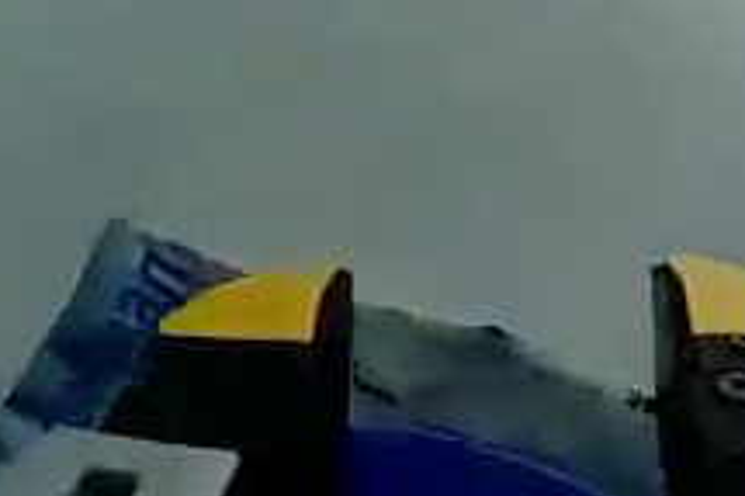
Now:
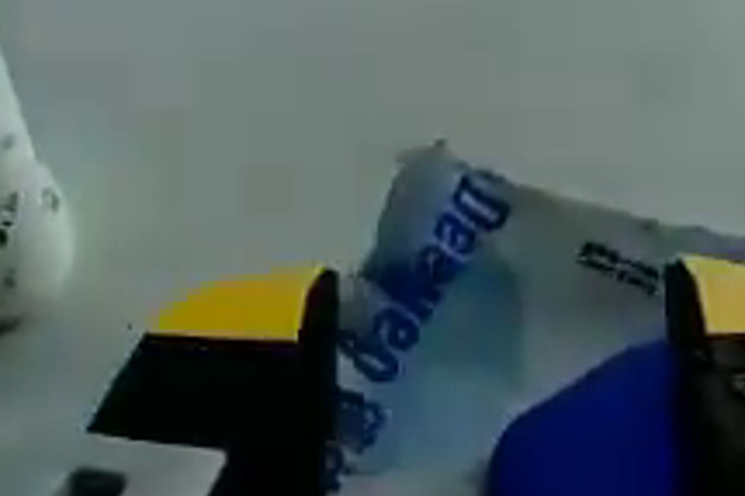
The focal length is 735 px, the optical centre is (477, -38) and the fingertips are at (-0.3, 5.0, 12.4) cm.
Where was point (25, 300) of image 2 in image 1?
out of view
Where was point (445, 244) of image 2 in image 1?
[131, 319]
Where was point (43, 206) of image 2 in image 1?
out of view
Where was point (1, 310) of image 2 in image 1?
out of view
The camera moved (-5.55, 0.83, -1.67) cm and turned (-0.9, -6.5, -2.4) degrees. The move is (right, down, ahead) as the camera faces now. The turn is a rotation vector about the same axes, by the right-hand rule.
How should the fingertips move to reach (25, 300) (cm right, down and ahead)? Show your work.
In image 1: out of view, so can't triangulate
Estimated depth ≈ 15.5 cm
Right of the camera ≈ -12.2 cm
Down from the camera ≈ 9.1 cm
From the fingertips = (right, down, depth) - fingertips = (-12.2, 9.1, 15.5) - (-0.3, 5.0, 12.4) = (-11.9, 4.1, 3.1) cm
Is that point where the fingertips would close? no
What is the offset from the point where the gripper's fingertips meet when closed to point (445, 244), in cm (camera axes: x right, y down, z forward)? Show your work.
In image 1: (131, 319)
Lens distortion: too large to triangulate
Estimated depth ≈ 16.9 cm
Right of the camera ≈ -0.8 cm
Down from the camera ≈ 6.8 cm
From the fingertips = (right, down, depth) - fingertips = (-0.8, 6.8, 16.9) - (-0.3, 5.0, 12.4) = (-0.5, 1.8, 4.5) cm
Is that point where the fingertips would close? no
